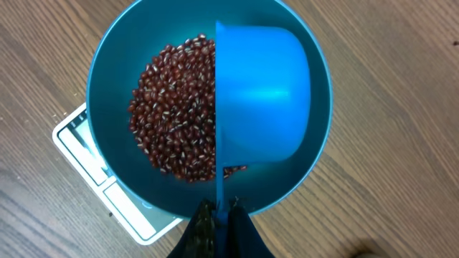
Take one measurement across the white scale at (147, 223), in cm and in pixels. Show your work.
Physical size ≈ 15.2 cm
Edge pixels: (65, 119), (162, 235)
Size in the image = √((162 - 65)² + (235 - 119)²) = 151 px
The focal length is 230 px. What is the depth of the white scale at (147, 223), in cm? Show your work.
Depth = focal length · physical size / size in the image = 230 · 15.2 / 151 = 23.2 cm
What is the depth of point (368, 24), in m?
0.28
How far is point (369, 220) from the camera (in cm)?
27.6
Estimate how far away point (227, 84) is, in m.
0.10
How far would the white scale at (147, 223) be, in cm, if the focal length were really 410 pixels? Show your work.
Depth = focal length · physical size / size in the image = 410 · 15.2 / 151 = 41.3 cm
